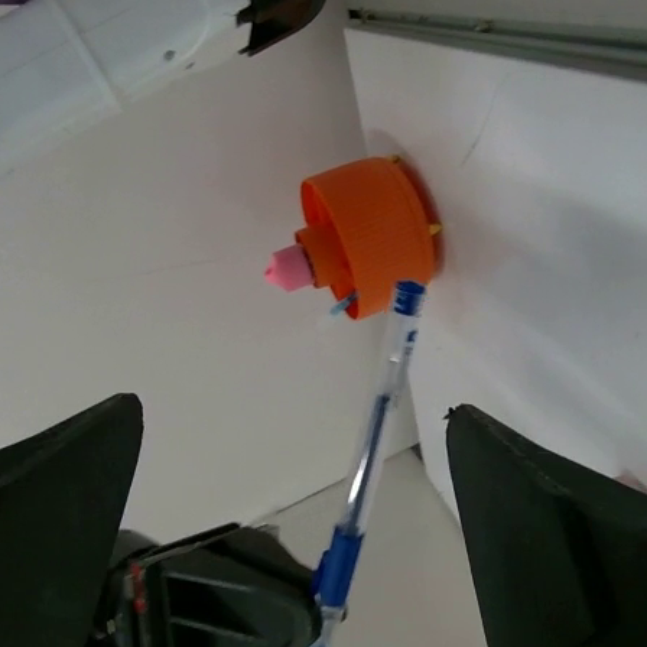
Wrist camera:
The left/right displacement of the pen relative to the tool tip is 1.4 centimeters to the right.
